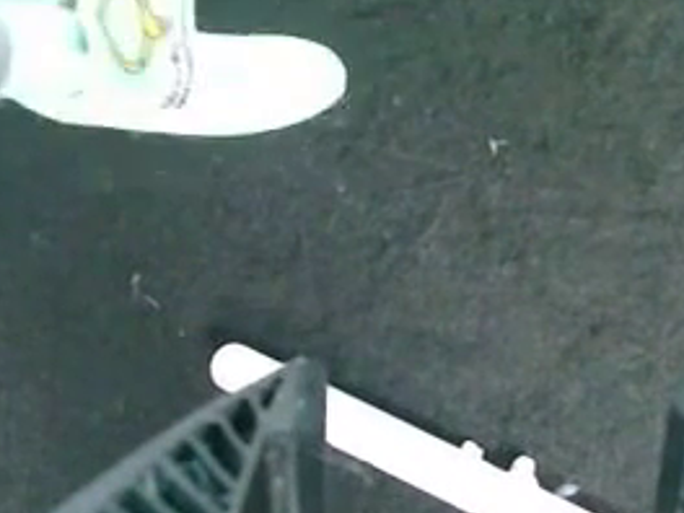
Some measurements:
Along the camera's viewing axis, point <402, 446> is 0.279 m out.
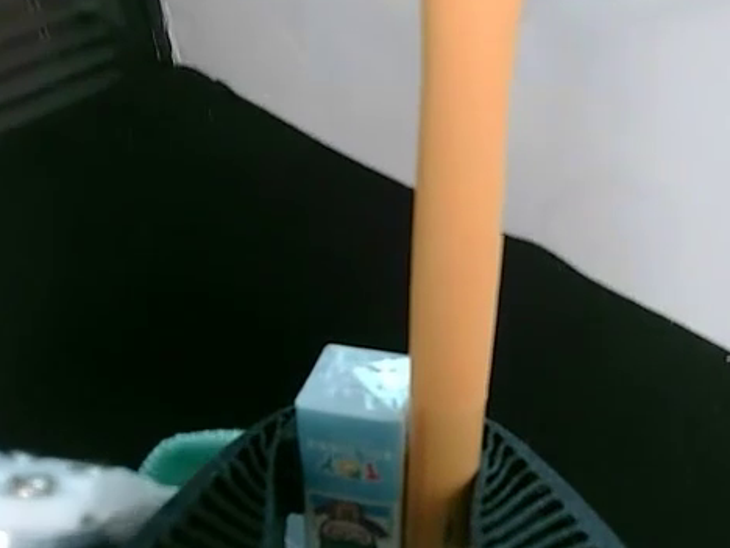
Along the camera's viewing axis, the light-blue box at pixel <354, 469> is 0.114 m out.
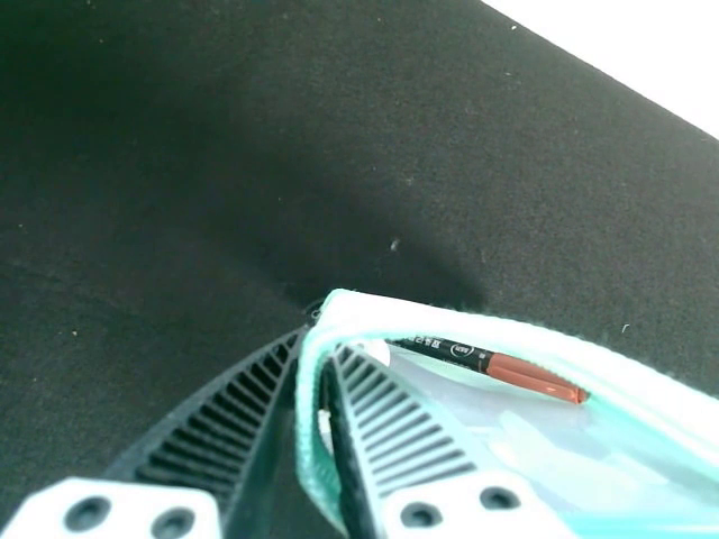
Along the camera's viewing axis, point <347, 42> is 0.259 m out.
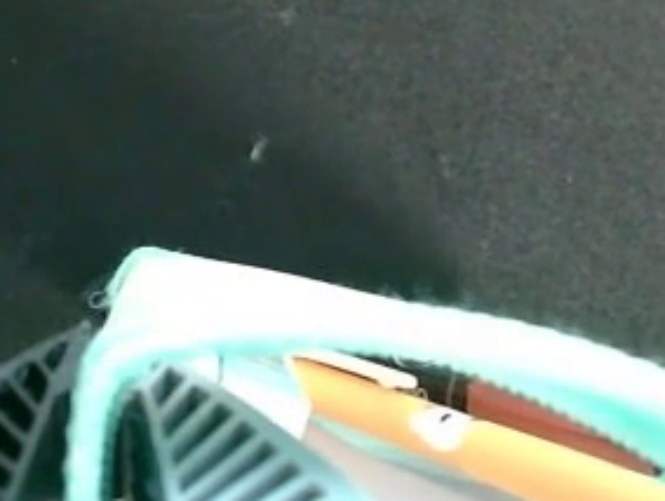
Along the camera's viewing axis, point <69, 297> is 0.227 m out.
